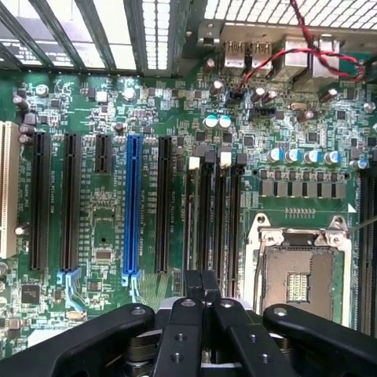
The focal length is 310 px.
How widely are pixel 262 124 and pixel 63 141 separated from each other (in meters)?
0.138

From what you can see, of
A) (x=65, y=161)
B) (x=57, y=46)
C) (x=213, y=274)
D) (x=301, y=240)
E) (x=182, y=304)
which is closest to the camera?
(x=182, y=304)

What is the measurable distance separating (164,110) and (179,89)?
1.8 centimetres

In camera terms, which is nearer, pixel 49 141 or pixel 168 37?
pixel 168 37

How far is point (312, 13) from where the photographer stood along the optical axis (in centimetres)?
17.2

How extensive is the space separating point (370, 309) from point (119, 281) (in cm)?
17.8

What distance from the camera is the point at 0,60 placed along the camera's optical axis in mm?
189

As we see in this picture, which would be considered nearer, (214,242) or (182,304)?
(182,304)

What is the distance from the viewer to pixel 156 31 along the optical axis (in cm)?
15.3

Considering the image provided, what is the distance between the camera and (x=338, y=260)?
221 mm

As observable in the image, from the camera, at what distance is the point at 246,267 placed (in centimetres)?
21.4

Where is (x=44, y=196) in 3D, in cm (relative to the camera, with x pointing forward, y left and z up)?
(20.0, 9.5, -0.5)

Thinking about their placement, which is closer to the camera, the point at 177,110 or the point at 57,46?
the point at 57,46

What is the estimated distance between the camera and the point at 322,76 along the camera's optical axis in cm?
19.3

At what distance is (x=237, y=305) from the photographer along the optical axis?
0.115 metres

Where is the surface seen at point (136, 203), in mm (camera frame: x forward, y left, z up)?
(204, 35, -10)

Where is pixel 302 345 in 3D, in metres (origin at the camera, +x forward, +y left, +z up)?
(0.096, -0.035, -0.049)

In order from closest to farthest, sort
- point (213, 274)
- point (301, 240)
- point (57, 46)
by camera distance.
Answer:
point (213, 274), point (57, 46), point (301, 240)

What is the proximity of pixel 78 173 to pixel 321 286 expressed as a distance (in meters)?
0.185

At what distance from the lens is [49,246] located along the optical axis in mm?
202

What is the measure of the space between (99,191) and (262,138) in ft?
0.391

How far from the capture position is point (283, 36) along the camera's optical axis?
7.63 inches

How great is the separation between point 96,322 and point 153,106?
0.507ft
